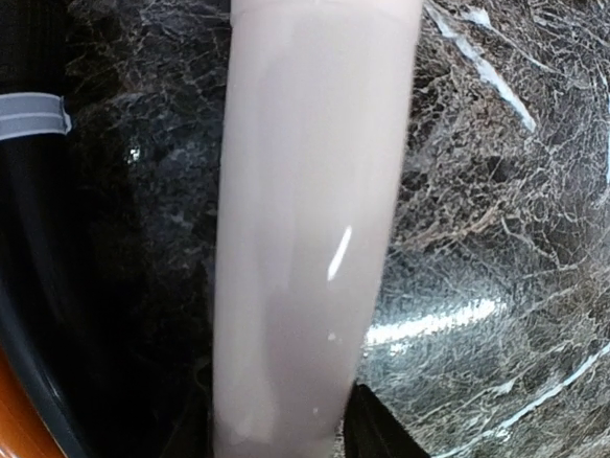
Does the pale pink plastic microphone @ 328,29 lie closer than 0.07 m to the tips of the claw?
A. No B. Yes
A
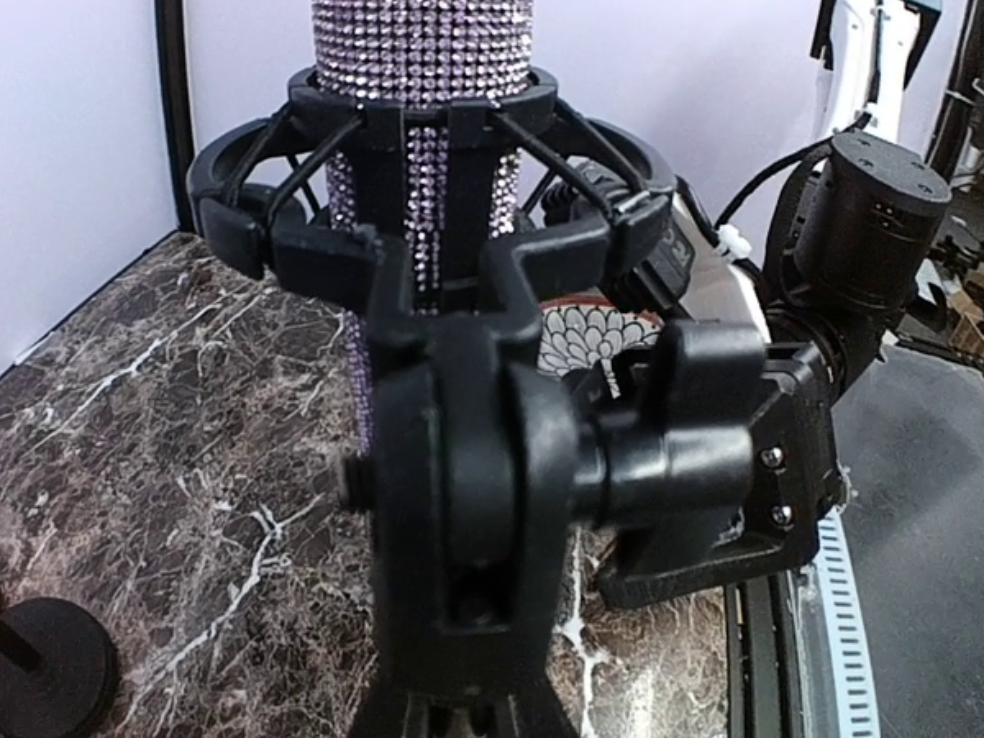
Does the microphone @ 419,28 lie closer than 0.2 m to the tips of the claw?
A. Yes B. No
A
